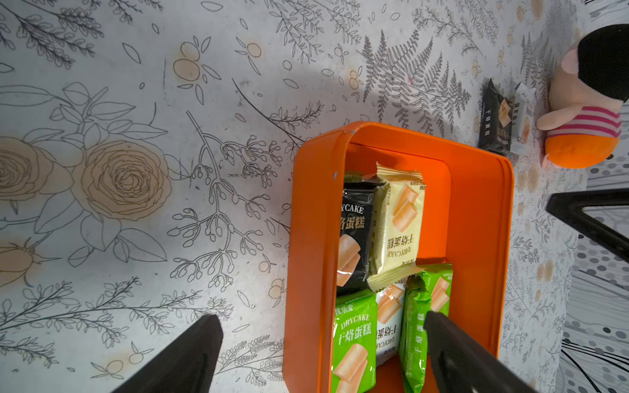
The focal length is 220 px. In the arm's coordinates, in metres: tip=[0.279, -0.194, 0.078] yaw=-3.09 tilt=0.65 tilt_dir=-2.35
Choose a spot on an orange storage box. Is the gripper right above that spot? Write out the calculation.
Orange storage box: at (306, 238)
Where the gripper would land: (269, 269)
Gap right in the image ≈ 0.014 m
Gap up in the image ≈ 0.025 m
Image right, in the arm's axes = (cos(yaw), sin(yaw)) = (cos(-3.09), sin(-3.09)) = (-0.999, -0.052)
Image up, in the arm's axes = (-sin(yaw), cos(yaw)) = (0.052, -0.999)
Move = gap right × image right + gap up × image up = 0.014 × (-0.999, -0.052) + 0.025 × (0.052, -0.999) = (-0.013, -0.026) m
New position = tip + move = (0.279, -0.194) + (-0.013, -0.026) = (0.266, -0.220) m
Distance to move = √((-0.013)² + (-0.026)²) = 0.029 m
Lined up (within 0.02 m)? 0.029 ≥ 0.02, so no
